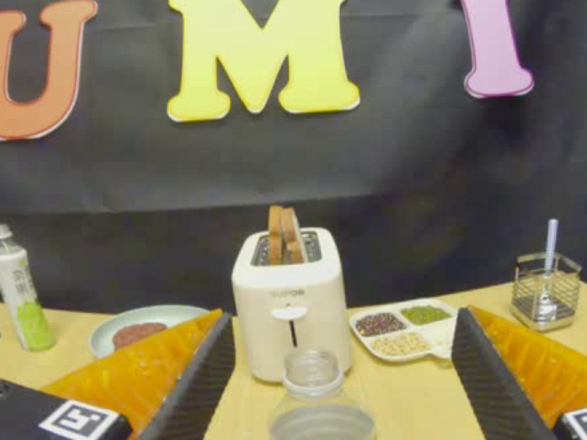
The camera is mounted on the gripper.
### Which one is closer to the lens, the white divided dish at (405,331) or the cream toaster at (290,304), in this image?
cream toaster

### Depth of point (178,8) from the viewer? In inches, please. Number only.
26.8

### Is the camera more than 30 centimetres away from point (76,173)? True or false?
true

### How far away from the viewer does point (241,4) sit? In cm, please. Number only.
68.8

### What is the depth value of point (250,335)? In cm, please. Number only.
47.5

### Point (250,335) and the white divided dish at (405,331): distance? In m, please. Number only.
0.217

